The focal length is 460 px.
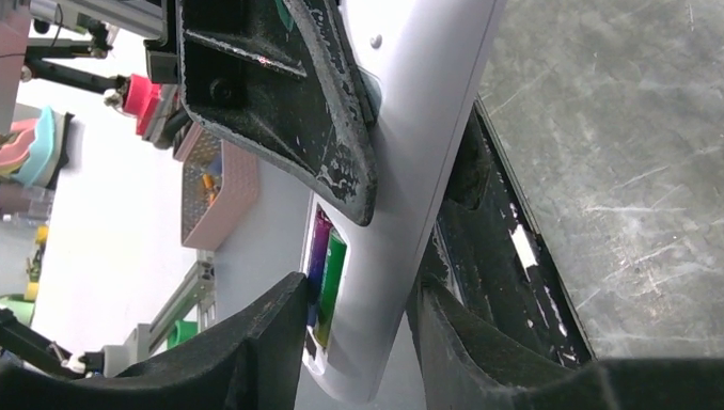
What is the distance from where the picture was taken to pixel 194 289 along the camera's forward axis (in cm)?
73.3

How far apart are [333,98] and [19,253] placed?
303.3 cm

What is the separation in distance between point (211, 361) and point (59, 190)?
9.906ft

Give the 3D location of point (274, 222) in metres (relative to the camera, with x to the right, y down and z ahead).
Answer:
(-0.110, 0.023, 0.590)

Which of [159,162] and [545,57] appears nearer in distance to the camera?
[545,57]

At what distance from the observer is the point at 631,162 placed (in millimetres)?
251

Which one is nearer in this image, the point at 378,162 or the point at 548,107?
the point at 378,162

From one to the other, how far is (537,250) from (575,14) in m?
0.157

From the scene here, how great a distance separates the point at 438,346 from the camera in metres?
0.084

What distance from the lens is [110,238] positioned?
2271 mm

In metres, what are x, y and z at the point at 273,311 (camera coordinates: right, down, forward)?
(-0.020, 0.024, 0.105)

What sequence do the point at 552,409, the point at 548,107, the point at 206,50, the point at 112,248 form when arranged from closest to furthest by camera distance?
1. the point at 552,409
2. the point at 206,50
3. the point at 548,107
4. the point at 112,248

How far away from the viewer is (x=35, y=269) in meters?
2.472

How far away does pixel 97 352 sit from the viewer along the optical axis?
85.2cm

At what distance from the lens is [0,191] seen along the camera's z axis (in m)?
2.524

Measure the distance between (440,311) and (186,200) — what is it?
2.499 ft

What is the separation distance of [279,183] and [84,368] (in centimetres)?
54.6

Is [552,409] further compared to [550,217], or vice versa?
[550,217]

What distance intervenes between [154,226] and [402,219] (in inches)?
56.51

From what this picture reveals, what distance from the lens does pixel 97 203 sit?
7.958ft

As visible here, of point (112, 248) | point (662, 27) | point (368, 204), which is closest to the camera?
point (368, 204)

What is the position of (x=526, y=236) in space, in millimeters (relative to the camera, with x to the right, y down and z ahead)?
(106, 20, 293)

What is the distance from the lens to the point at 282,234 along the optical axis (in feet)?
1.849
